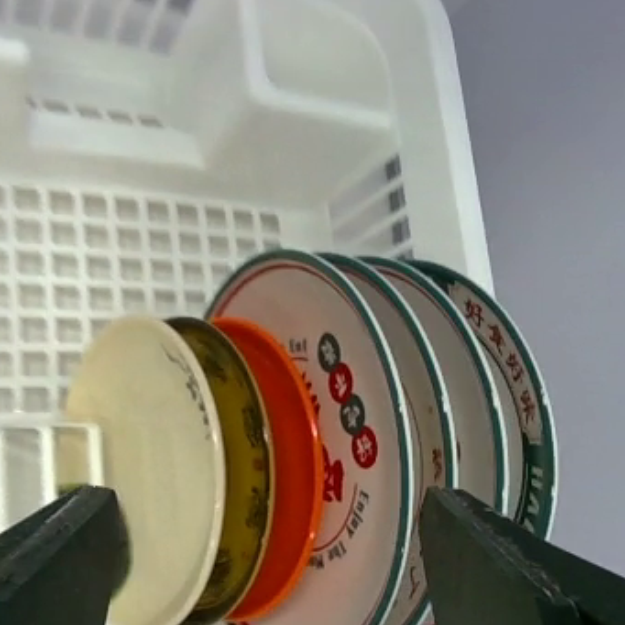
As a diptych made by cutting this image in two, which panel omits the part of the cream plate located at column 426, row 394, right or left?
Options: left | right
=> left
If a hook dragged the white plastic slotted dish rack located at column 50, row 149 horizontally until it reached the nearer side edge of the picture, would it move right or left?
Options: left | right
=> left
